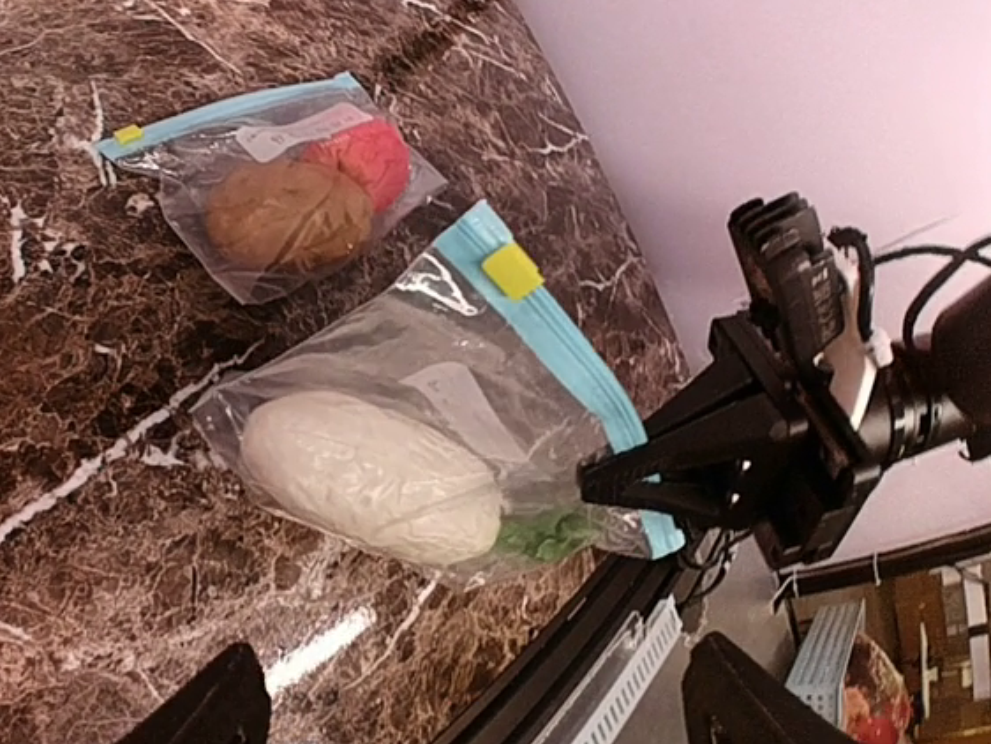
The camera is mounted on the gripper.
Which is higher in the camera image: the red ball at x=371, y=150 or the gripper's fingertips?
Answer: the red ball at x=371, y=150
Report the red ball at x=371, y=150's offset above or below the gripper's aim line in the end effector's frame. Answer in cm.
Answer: up by 6 cm
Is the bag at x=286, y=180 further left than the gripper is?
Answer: yes
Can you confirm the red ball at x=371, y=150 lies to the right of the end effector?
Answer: no
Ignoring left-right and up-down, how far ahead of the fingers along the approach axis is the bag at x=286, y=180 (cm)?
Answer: 23 cm
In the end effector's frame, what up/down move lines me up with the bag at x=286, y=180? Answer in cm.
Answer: up by 5 cm
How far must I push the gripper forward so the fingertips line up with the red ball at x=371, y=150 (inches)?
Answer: 11 in
